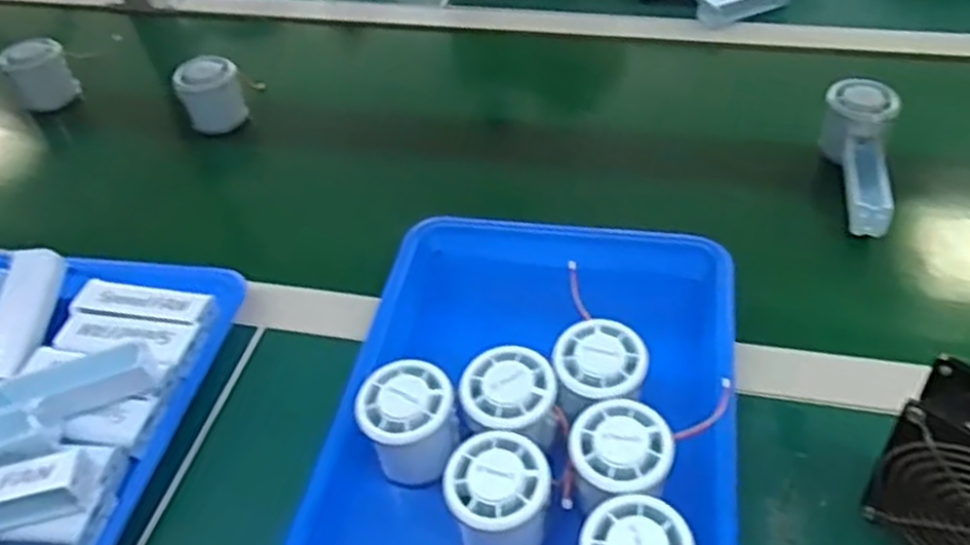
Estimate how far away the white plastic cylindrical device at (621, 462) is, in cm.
46.8
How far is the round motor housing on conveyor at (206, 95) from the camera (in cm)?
81.4
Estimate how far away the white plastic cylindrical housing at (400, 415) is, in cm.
50.4
